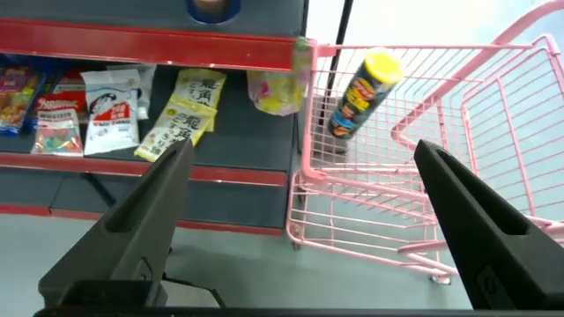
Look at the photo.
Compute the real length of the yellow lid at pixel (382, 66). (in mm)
Roughly 68 mm at its longest.

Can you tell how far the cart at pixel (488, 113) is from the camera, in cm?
The camera is 144.9 cm from the cart at pixel (488, 113).

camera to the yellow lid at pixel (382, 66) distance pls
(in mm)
Depth: 466 mm.

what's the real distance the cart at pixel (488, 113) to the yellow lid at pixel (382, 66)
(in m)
Close to 1.320 m.

